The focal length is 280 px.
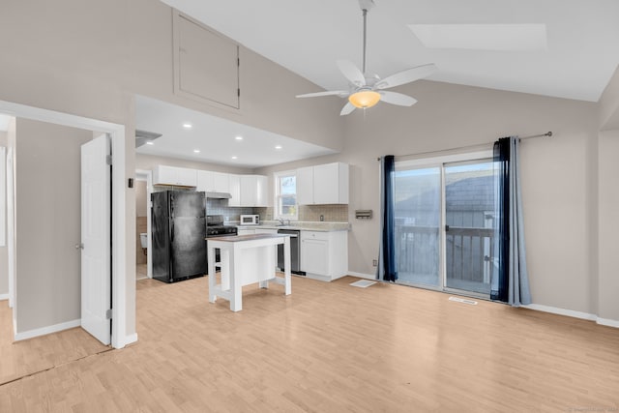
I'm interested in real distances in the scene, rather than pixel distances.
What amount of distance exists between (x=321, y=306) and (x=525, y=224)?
2828 millimetres

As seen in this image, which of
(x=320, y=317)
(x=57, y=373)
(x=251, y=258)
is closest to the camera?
(x=57, y=373)

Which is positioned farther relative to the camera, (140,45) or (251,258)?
(251,258)

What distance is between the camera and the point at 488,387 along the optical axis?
2.00m

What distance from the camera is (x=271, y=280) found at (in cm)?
457

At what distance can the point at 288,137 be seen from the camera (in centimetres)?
443

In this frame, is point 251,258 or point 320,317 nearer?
point 320,317

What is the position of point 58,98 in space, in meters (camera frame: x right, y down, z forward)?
(-2.03, -0.87, 2.28)

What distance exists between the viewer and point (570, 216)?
11.0ft

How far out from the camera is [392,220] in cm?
469

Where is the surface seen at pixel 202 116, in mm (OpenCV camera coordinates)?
(-1276, -1074, 3375)

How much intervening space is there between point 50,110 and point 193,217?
324 centimetres

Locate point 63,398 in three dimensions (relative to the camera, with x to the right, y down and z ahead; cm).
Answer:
(-168, 131, 193)

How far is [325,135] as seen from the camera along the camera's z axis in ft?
16.8

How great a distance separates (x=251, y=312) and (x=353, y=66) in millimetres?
2933

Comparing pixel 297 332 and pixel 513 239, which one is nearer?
pixel 297 332

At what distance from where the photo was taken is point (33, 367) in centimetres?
232

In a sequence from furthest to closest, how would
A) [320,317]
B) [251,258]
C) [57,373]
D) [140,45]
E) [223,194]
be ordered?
[223,194] → [251,258] → [320,317] → [140,45] → [57,373]

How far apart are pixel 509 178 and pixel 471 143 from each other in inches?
28.8

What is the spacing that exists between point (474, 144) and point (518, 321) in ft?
7.65

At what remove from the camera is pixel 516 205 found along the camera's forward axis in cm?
358

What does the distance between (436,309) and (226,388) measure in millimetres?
2688

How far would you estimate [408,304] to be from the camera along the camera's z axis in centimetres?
379
